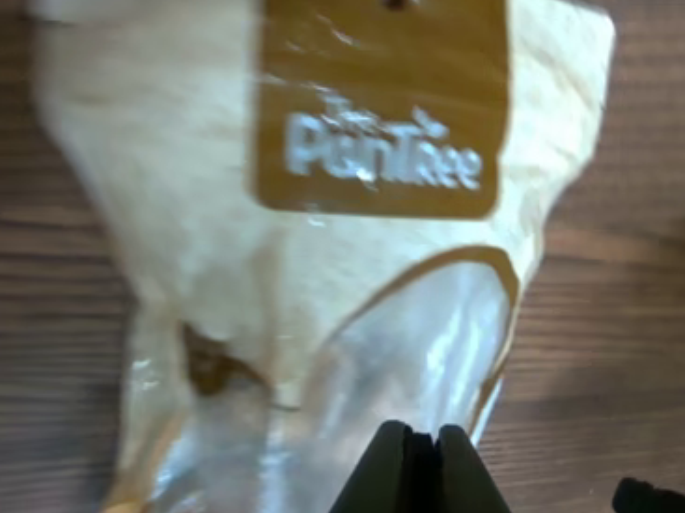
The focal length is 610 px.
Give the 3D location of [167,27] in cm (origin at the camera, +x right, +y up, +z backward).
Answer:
(-3.8, 5.1, -13.8)

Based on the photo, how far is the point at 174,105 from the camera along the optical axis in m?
0.137

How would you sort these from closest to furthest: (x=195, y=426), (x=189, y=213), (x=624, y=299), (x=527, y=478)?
1. (x=189, y=213)
2. (x=195, y=426)
3. (x=624, y=299)
4. (x=527, y=478)

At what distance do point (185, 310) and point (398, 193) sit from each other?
62 millimetres

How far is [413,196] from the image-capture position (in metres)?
0.151

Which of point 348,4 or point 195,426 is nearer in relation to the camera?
point 348,4

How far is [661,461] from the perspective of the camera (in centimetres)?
26.0

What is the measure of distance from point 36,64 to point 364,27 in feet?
0.267

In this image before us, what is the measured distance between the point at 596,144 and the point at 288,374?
0.124 meters

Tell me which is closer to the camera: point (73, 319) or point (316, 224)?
point (316, 224)

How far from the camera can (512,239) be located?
175 mm

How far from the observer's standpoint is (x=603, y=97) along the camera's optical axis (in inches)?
7.34

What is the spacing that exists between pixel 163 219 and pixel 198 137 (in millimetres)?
21

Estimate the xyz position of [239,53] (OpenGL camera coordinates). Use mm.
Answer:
(-22, 46, -138)

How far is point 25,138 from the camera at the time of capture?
163 mm

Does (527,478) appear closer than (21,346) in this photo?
No

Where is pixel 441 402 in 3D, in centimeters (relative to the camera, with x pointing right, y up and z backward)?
(3.2, -4.6, -19.0)

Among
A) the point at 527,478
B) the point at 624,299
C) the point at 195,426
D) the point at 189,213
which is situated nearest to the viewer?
the point at 189,213

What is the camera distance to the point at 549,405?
233 millimetres

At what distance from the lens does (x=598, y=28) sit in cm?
17.7

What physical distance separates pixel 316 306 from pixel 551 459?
0.151 m

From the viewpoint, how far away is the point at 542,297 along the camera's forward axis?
0.213 m

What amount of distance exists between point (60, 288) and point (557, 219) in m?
0.155
